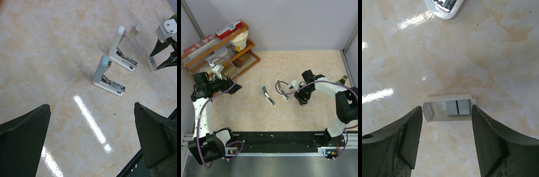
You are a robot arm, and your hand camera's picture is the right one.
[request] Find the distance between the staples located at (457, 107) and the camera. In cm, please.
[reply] 16.6
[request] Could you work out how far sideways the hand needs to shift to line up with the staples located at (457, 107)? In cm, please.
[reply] right 1.2
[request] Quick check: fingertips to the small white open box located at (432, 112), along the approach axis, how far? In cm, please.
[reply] 1.2
